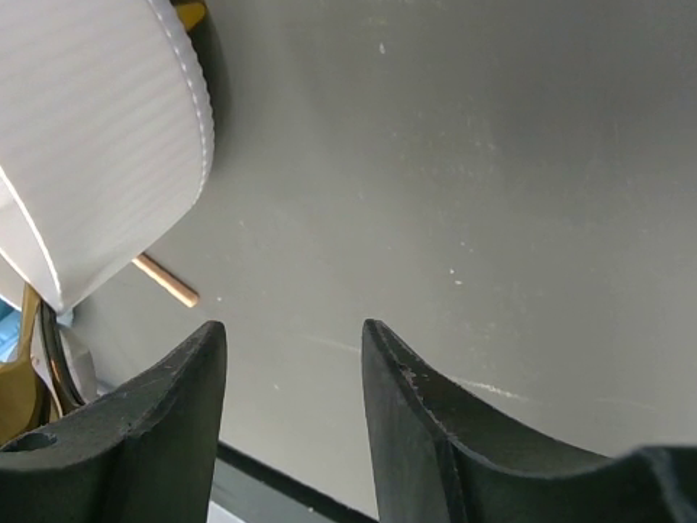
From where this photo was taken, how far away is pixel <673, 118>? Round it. 0.14 m or so.
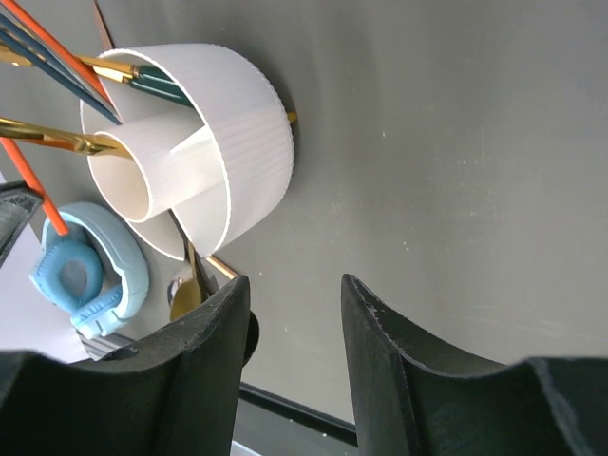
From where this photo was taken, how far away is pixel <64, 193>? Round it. 0.57 m or so.
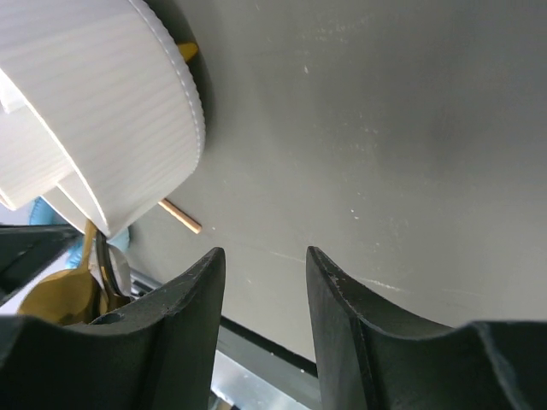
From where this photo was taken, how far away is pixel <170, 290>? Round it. 0.09 m or so.
